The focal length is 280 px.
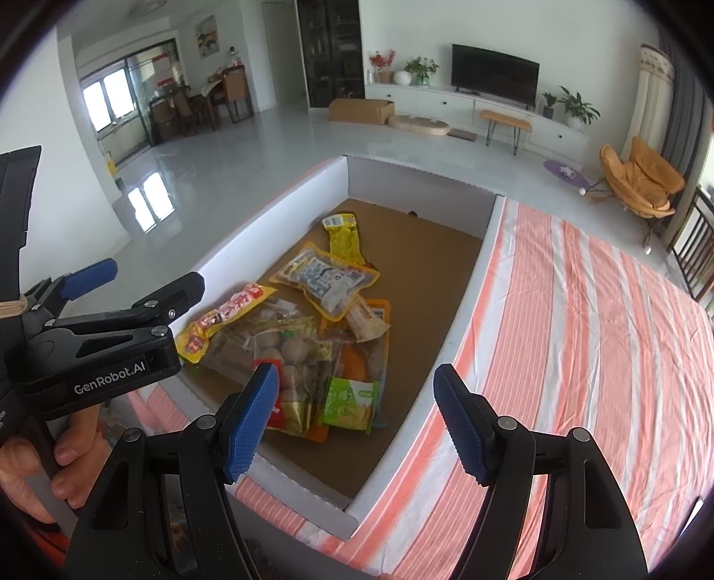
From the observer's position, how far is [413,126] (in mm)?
2174

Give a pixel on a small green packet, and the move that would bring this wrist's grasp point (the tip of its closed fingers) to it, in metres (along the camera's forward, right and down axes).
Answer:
(350, 402), offset (0.126, -0.003, 0.068)

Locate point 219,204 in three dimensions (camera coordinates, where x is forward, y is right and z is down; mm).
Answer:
(1707, -940, -641)

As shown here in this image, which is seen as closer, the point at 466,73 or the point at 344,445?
the point at 344,445

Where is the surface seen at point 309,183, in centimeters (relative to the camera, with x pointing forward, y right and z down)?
(41.7, -7.0, -18.2)

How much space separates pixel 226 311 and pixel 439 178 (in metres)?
0.376

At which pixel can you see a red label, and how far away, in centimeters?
(279, 419), 23.0 centimeters

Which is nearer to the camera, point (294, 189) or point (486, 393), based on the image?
point (486, 393)

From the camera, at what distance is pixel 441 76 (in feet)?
6.616

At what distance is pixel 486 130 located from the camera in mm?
2067

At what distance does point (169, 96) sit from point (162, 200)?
265.8cm

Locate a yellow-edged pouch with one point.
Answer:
(326, 281)

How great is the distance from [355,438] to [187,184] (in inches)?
101.53

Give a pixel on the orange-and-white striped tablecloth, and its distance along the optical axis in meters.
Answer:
(580,335), 0.312 meters

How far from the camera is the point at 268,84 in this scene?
3101 millimetres

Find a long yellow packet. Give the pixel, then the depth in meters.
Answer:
(344, 234), 0.438 meters

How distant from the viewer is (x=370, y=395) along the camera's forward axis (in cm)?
25.8

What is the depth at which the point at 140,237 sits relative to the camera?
160.0 cm

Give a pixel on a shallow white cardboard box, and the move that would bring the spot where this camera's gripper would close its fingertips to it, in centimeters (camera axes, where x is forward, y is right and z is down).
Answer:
(268, 223), offset (24.7, -12.3, -14.0)

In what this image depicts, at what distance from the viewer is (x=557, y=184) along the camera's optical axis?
5.257ft

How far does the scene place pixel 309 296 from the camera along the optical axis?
1.173 feet

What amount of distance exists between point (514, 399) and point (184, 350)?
394mm

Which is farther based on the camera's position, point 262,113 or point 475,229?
point 262,113
